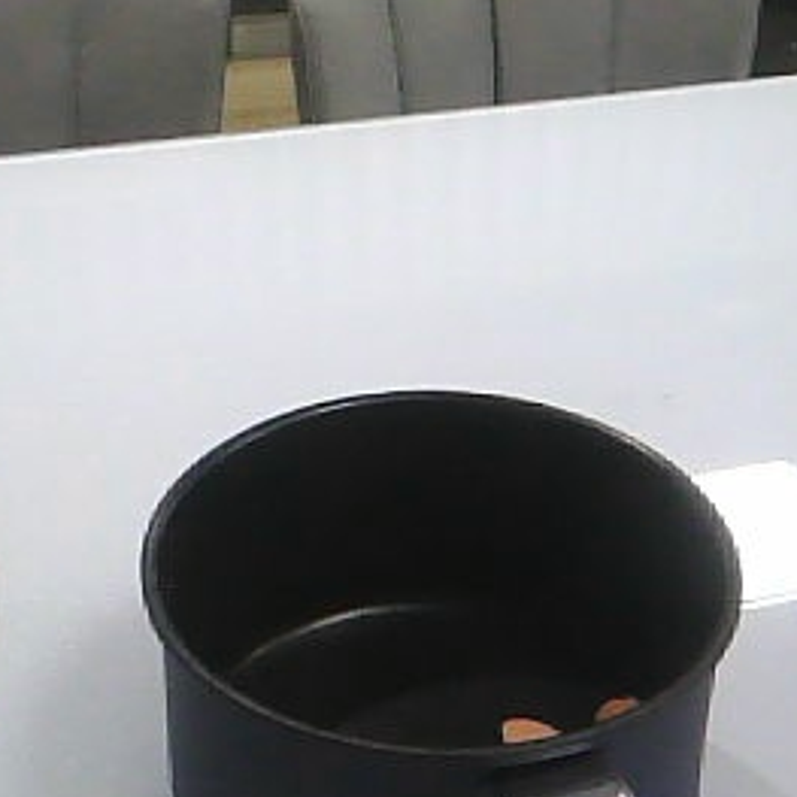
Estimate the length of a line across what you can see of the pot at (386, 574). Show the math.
True size ≈ 14.8 cm
Opposite edges: (171, 761), (711, 684)
Apparent size = √((711 − 171)² + (761 − 684)²) = 545 px
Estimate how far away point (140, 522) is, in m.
0.58
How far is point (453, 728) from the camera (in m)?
0.48
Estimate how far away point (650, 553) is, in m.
0.47
